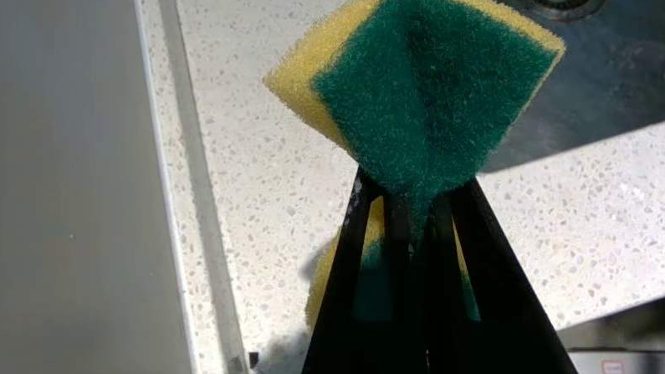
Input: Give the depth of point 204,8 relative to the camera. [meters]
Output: 0.396 m
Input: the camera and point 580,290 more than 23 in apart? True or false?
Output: false
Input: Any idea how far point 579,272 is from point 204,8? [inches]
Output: 12.1 in
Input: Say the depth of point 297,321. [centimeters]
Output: 30.8 cm
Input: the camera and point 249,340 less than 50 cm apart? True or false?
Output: true
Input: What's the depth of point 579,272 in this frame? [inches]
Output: 11.7 in
